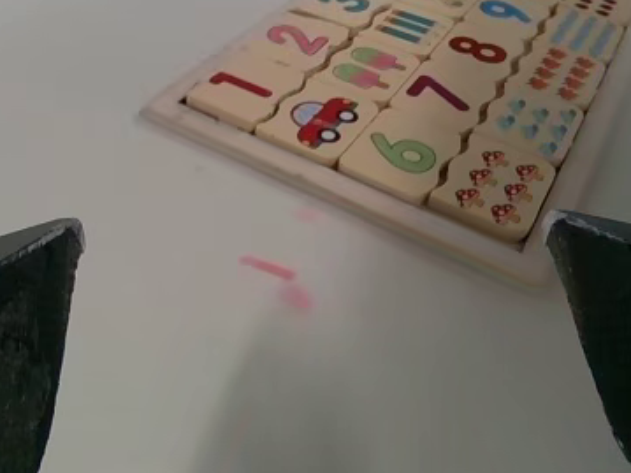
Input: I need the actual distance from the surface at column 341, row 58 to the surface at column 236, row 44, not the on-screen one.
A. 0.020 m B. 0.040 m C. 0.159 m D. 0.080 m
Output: B
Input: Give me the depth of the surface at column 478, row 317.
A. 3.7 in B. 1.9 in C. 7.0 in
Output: C
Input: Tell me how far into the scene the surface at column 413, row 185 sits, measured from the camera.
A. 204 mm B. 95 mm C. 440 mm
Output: A
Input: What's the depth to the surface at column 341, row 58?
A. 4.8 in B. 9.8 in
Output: B
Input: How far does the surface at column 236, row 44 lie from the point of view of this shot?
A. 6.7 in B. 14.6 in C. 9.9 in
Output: C
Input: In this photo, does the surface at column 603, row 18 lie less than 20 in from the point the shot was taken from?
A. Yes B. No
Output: A
